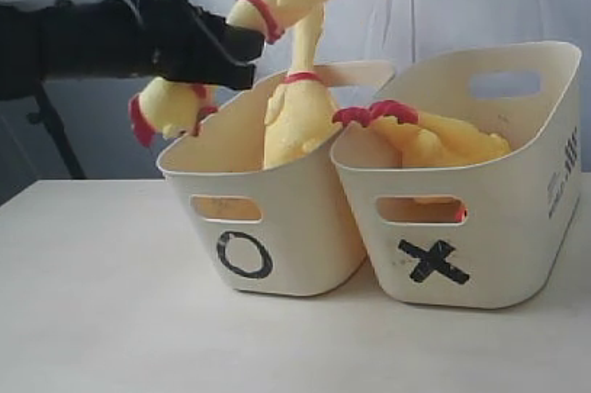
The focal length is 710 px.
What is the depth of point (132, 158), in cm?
145.7
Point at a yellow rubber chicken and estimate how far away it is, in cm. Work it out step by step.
Location: (172, 109)
Edge pixels: (131, 117), (213, 97)
Span in pixels = √((213 − 131)² + (117 − 97)²) = 84 px
Real span ≈ 6.8 cm
Distance from the camera = focal length × real span / span in pixels = 710 × 6.8 / 84 = 57.5 cm
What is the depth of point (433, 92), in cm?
72.7
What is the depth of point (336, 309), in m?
0.666
